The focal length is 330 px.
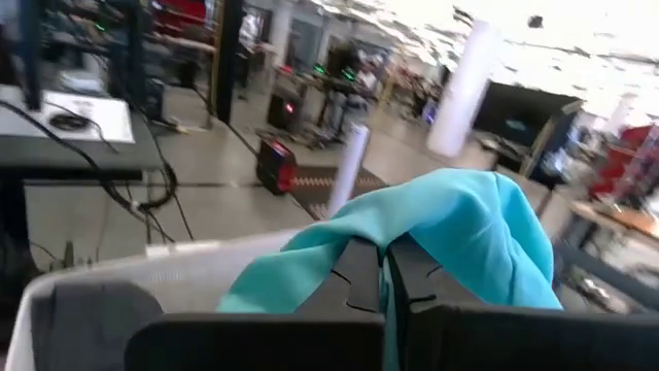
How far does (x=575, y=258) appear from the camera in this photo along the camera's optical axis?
2.47 meters

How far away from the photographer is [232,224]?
2537mm

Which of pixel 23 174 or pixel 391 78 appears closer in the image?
pixel 23 174

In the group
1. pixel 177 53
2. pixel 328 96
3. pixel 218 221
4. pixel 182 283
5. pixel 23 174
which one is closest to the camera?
pixel 182 283

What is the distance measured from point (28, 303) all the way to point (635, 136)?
381.0 cm

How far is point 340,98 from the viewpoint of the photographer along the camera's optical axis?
14.784 ft

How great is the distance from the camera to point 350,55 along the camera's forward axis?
14.558 feet

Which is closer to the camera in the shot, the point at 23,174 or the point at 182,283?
the point at 182,283

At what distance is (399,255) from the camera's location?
0.271 ft

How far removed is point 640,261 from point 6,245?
130.87 inches

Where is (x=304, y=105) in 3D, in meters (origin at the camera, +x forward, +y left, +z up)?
(4.436, 0.396, 1.087)

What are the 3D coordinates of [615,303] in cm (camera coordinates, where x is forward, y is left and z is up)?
(231.5, -197.3, -81.5)

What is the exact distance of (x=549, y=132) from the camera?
8.844 ft

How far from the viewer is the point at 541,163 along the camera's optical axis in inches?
109.95

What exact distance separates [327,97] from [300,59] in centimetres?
88.8

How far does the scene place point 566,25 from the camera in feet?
12.15

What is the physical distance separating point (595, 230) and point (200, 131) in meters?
4.07

